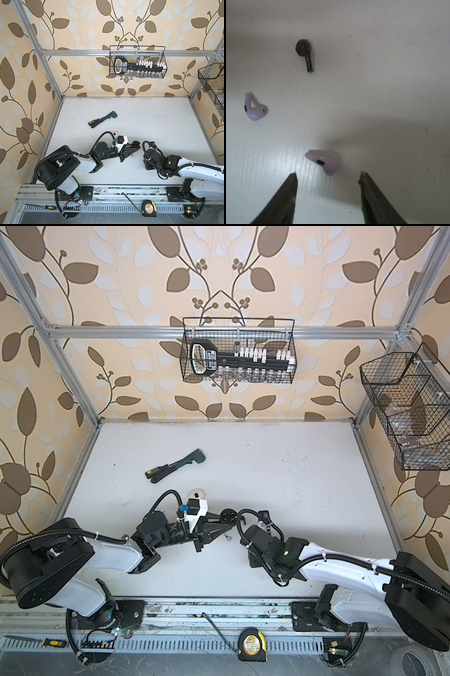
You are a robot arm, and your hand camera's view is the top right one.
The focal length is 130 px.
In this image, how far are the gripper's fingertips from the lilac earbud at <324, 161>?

2.3 centimeters

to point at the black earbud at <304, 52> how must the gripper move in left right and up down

2.2 centimeters left, 7.8 centimeters up

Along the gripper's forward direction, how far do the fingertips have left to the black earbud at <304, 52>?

7.6 centimeters

